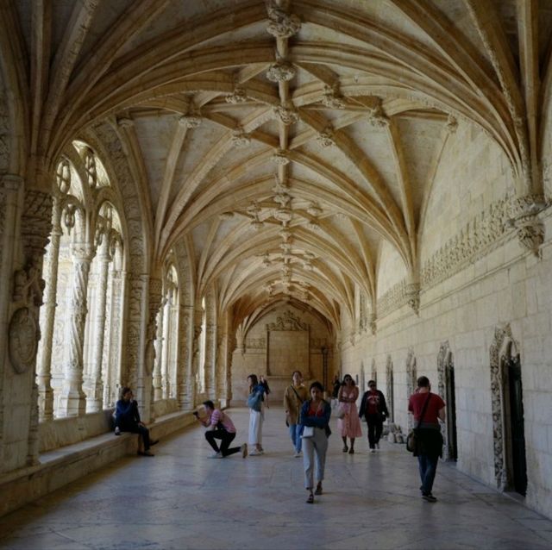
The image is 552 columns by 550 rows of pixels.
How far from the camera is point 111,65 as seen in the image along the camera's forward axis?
7406mm

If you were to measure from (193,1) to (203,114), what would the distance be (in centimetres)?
328

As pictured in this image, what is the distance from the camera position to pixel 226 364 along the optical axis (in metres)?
29.5

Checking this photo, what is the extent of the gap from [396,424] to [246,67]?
30.6 ft

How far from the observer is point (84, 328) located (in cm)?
961

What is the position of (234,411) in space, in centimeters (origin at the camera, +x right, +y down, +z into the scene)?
(-178, 583, 2541)

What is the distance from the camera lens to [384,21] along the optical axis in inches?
294

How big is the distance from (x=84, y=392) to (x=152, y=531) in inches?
196

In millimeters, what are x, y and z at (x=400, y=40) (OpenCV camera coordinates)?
(1568, -2945, 7496)

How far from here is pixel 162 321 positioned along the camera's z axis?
1611 cm

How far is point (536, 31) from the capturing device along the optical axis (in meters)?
6.38

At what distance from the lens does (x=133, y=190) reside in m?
12.0

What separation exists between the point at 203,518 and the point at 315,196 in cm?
964

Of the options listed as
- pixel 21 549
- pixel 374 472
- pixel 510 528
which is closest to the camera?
pixel 21 549

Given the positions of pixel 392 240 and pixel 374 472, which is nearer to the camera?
pixel 374 472

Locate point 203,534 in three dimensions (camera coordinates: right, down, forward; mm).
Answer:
(-638, 2277, 5219)

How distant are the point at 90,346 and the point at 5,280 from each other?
5278mm

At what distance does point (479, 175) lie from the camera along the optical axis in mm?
8680

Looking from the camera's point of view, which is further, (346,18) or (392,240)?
(392,240)

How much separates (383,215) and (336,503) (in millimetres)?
7819

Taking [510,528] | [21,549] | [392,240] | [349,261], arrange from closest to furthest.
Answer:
1. [21,549]
2. [510,528]
3. [392,240]
4. [349,261]

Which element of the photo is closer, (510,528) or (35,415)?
(510,528)

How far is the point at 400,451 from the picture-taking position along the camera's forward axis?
459 inches
